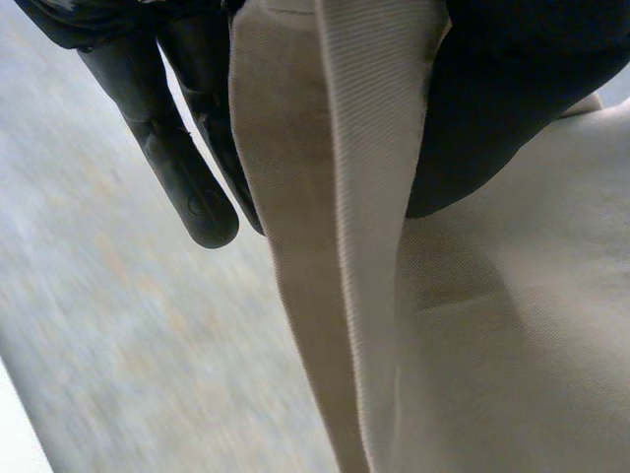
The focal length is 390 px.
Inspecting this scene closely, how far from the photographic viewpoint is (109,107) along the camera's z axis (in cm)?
76.5

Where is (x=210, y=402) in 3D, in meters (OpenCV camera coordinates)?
(-0.185, 0.285, 0.673)

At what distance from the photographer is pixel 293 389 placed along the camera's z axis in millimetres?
696

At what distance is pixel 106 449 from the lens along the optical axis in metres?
0.636

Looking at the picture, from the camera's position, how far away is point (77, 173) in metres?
0.729

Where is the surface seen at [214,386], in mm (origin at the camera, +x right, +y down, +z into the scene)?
(-180, 260, 680)

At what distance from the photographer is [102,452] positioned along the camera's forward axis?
2.079ft

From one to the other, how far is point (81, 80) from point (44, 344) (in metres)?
0.513

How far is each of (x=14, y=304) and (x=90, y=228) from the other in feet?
0.583

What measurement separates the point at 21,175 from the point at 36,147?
6.2 centimetres

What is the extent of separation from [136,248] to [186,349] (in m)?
0.208

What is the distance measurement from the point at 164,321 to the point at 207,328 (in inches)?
2.99

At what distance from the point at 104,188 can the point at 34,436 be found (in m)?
0.431

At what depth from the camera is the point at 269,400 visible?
0.687 metres

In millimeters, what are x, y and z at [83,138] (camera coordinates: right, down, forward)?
(-452, -197, 745)

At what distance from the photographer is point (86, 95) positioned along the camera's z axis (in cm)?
76.5

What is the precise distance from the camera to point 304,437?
681mm

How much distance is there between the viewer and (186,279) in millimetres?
715
